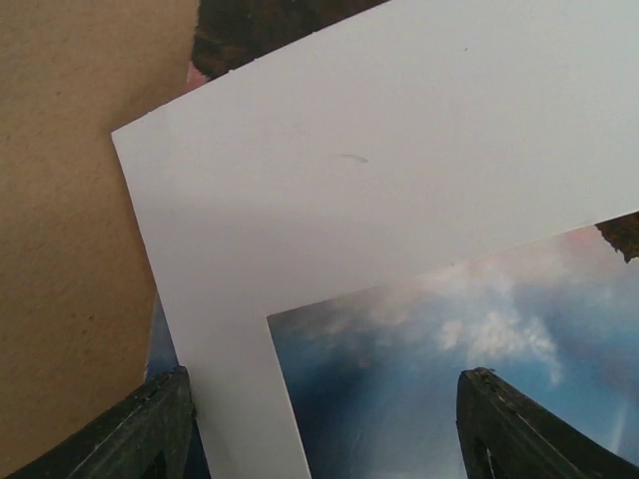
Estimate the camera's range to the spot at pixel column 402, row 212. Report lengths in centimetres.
9.0 centimetres
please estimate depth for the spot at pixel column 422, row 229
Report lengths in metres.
0.089 metres
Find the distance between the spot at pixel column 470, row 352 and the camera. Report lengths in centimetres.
12.1 centimetres
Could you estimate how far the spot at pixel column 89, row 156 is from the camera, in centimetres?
10.0 centimetres
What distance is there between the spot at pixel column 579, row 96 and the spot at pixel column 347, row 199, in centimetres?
4.9 centimetres
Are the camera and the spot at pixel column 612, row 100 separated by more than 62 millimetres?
yes
